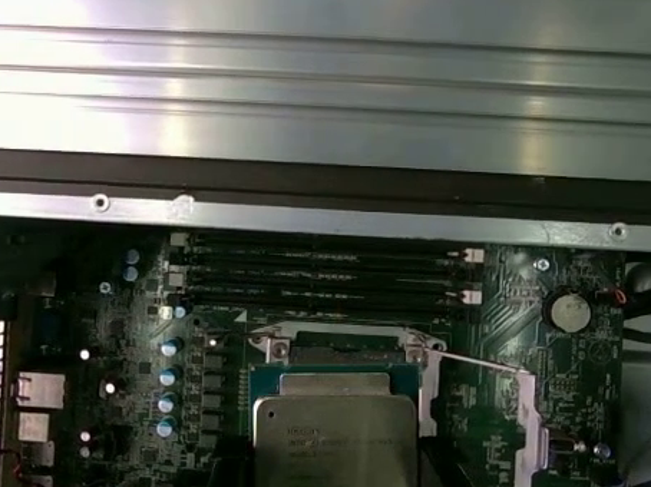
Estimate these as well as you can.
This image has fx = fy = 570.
Operator: Now determine: the cpu at (x=334, y=461) or the point at (x=476, y=397), which is farther from the camera? Answer in a sentence.
Robot: Of the two, the cpu at (x=334, y=461) and the point at (x=476, y=397), the farther is the point at (x=476, y=397).
Operator: Guess how far the point at (x=374, y=384) is from the lens. [inches] Tell me briefly.
Robot: The scene depth at the point at (x=374, y=384) is 6.2 inches.
Operator: Depth estimate for the point at (x=541, y=138), please. [inches] Tell me briefly.
Robot: The point at (x=541, y=138) sits 13.0 inches from the camera.
Operator: Which of these two is further from the camera: the point at (x=385, y=410), the point at (x=416, y=308)? Answer in a sentence.
Robot: Ranking the point at (x=385, y=410) and the point at (x=416, y=308) by depth, the farther comes out as the point at (x=416, y=308).
Operator: How far from the camera would you say the point at (x=575, y=377) is, in inches? Answer in a sentence.
Robot: The z-distance from the camera to the point at (x=575, y=377) is 12.1 inches.
Operator: So how far is the point at (x=575, y=377) from the cpu at (x=334, y=461), in inches? Answer in a sentence.
Robot: The actual distance between the point at (x=575, y=377) and the cpu at (x=334, y=461) is close to 7.9 inches.
Operator: Using depth, how far is the point at (x=416, y=308) from the point at (x=385, y=410), in inches? Answer in a sentence.
Robot: The estimated distance from the point at (x=385, y=410) to the point at (x=416, y=308) is 6.0 inches.
Operator: Is the point at (x=139, y=122) at less than 20 inches from the camera? Reply YES or NO.
Robot: YES.
